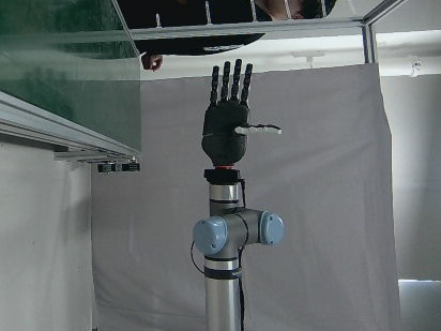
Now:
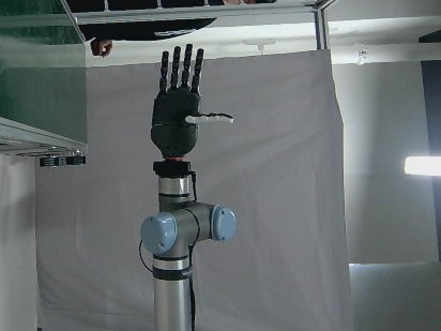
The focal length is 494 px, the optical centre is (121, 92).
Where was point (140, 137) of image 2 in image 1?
[191, 146]
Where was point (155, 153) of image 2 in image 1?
[206, 162]
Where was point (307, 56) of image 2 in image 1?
[355, 69]
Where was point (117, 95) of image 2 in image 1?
[168, 107]
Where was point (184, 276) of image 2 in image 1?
[234, 276]
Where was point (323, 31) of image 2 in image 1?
[371, 45]
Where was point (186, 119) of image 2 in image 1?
[236, 130]
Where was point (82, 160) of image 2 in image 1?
[137, 167]
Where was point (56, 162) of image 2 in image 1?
[113, 168]
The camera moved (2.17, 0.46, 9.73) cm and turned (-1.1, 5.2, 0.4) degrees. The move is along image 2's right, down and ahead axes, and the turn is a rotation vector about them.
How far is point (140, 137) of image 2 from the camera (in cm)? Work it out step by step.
In image 1: (191, 146)
Lens distortion: small
With the camera's turn undone = (191, 146) rotated by (1.1, -5.2, -0.4) degrees = (146, 136)
Disparity in x = 146 - 140 = 6 px, too small to triangulate
Depth ≈ 154.8 cm
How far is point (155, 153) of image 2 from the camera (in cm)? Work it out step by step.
In image 1: (206, 162)
Lens distortion: small
With the camera's turn undone = (206, 162) rotated by (1.1, -5.2, -0.4) degrees = (161, 151)
Disparity in x = 161 - 155 = 6 px, too small to triangulate
Depth ≈ 153.9 cm
